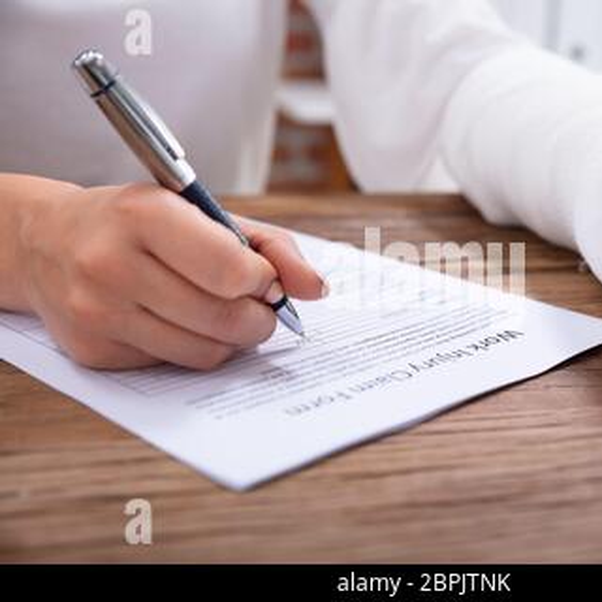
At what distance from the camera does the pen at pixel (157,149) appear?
I'd say 57.1 cm.
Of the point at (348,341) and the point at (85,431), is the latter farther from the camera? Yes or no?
no
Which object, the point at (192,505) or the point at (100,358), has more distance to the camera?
The point at (100,358) is further away.
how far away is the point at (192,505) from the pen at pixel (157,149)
That's roughly 14.5 cm.
